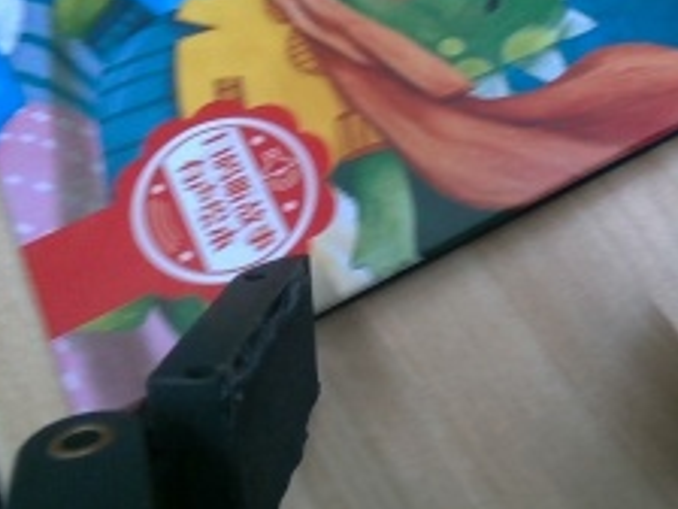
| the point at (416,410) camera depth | 10 cm |
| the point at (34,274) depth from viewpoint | 12 cm |
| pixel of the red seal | (225,198) |
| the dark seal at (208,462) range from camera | not in this picture |
